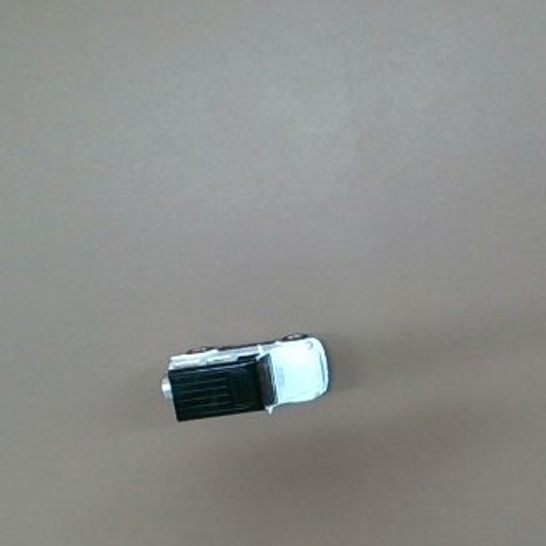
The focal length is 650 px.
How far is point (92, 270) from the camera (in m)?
0.53
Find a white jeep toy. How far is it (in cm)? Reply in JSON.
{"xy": [247, 380], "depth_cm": 50.2}
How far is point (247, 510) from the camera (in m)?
0.57
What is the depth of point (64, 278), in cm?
53.0
